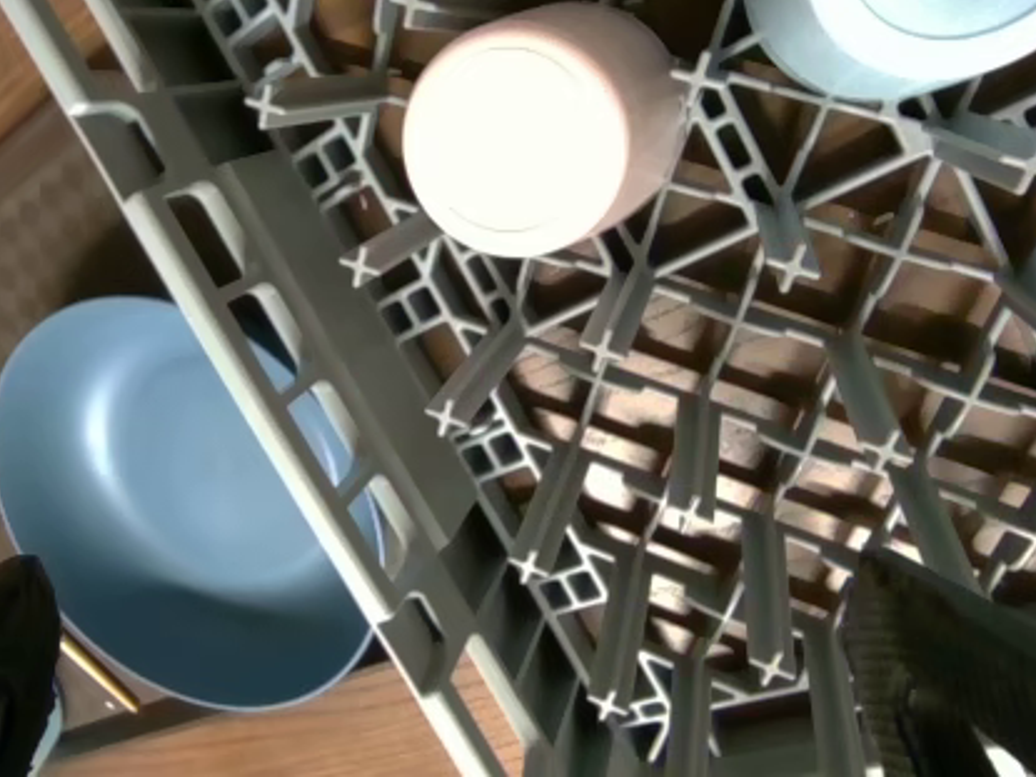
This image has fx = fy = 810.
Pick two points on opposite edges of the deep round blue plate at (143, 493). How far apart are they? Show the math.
Real span ~ 20.0 cm
Opposite edges: (38, 327), (267, 708)
Span in the image = sqrt((267 - 38)**2 + (708 - 327)**2) = 445 px
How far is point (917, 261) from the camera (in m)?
0.254
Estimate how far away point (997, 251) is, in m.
0.248
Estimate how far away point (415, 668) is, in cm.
27.3
